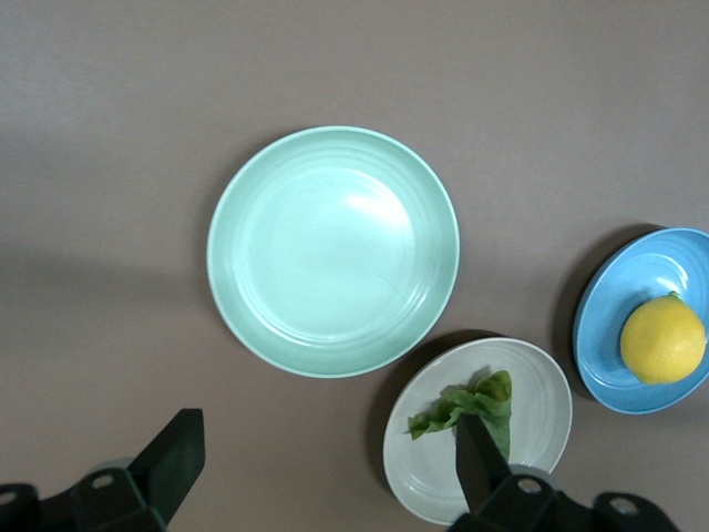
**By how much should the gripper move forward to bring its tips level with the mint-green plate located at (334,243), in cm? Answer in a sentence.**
Along the gripper's pointing direction, the mint-green plate located at (334,243) lies ahead of the fingertips by 19.4 centimetres.

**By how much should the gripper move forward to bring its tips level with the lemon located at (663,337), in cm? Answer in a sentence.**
Along the gripper's pointing direction, the lemon located at (663,337) lies ahead of the fingertips by 23.1 centimetres.

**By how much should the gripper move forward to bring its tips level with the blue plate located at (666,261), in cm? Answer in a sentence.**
Along the gripper's pointing direction, the blue plate located at (666,261) lies ahead of the fingertips by 27.9 centimetres.

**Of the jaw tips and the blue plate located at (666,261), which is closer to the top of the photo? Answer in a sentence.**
The blue plate located at (666,261) is nearer the top of the photo than the jaw tips.

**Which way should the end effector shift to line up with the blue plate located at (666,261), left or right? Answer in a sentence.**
From the hand's current position, the blue plate located at (666,261) is to the right.

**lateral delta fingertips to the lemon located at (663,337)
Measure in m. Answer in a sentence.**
Laterally, the lemon located at (663,337) lies away from the gripper tips by 0.294 metres right.

